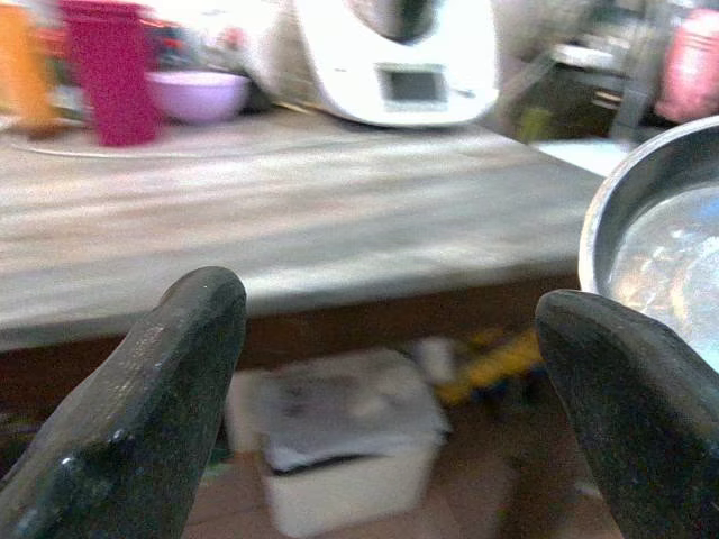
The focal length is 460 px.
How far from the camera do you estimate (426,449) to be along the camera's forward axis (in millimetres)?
803

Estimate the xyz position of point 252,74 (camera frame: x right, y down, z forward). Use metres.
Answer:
(-0.187, -0.323, 0.763)

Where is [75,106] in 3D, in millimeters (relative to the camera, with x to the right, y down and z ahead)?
(-390, -219, 616)

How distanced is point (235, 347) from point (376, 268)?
0.216 meters

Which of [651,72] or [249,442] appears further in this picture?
[249,442]

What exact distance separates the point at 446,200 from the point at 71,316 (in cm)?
30.0

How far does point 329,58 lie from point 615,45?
1.556 ft

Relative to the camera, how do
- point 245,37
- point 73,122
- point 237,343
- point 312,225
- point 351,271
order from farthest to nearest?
point 245,37 → point 73,122 → point 312,225 → point 351,271 → point 237,343

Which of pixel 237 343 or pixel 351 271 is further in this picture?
pixel 351 271

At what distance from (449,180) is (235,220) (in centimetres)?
21.9

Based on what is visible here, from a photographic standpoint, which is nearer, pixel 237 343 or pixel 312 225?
pixel 237 343

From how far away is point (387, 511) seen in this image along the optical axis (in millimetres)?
884

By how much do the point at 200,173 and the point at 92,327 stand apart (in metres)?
0.241

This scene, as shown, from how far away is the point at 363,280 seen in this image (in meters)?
0.300

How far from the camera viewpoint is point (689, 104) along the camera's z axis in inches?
26.13

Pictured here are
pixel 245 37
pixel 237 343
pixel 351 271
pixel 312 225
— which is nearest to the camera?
pixel 237 343

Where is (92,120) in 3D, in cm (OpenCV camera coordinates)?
(-31.7, -17.3, 53.3)

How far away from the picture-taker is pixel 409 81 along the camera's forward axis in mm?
654

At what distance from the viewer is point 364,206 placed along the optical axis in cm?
39.8

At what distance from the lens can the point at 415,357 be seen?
0.908 meters

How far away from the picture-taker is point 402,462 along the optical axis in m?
0.810

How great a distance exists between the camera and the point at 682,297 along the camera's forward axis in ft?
0.589

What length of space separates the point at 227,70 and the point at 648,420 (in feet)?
2.683
